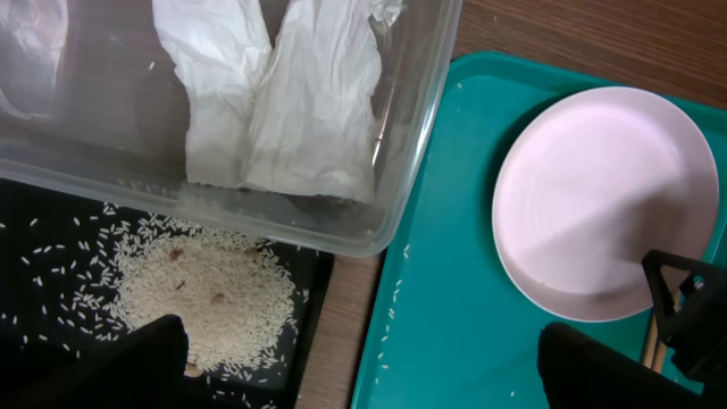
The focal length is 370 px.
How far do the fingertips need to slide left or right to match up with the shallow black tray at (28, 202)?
Left 25.4 cm.
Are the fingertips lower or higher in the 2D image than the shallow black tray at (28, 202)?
Lower.
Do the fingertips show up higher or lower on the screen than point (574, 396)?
Higher.
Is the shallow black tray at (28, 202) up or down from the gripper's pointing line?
Down.
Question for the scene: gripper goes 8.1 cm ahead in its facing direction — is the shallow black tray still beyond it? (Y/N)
Y.
